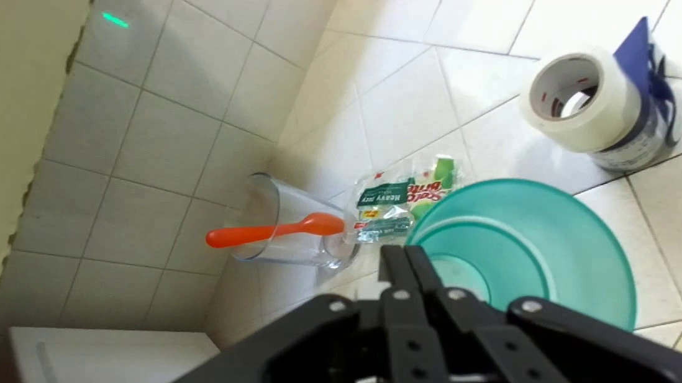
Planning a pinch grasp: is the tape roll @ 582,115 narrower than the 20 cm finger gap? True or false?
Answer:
true
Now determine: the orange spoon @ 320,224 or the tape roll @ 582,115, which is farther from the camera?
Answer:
orange spoon
